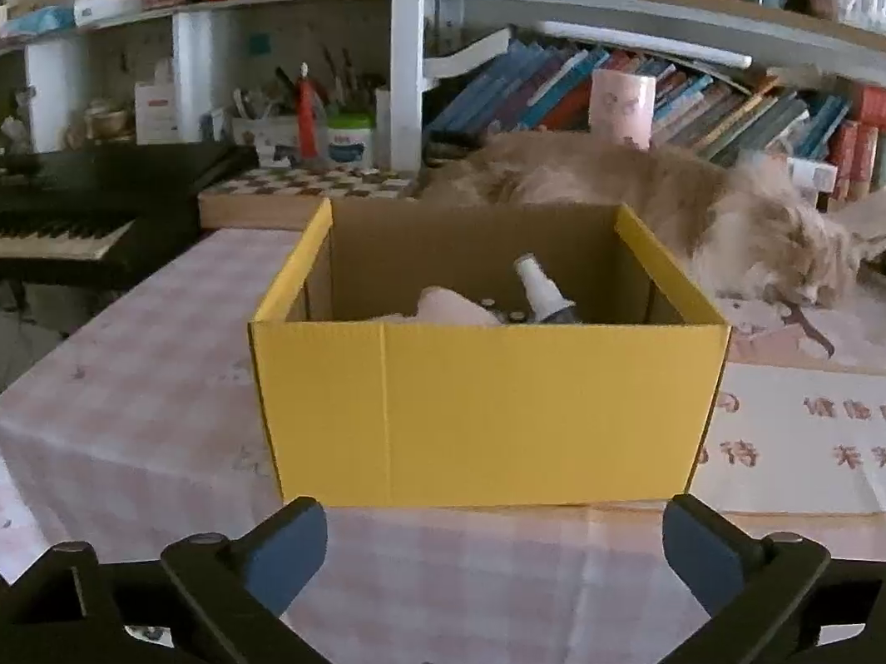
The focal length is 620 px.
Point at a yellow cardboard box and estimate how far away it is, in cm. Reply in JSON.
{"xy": [487, 404], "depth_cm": 30.4}
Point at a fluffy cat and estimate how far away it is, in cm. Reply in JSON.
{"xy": [662, 205], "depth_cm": 65.3}
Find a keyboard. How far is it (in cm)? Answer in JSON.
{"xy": [22, 213], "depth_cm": 73.3}
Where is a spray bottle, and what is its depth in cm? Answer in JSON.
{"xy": [543, 292], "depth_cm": 42.8}
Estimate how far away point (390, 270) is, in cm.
48.5
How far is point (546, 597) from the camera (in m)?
0.344
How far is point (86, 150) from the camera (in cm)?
89.8
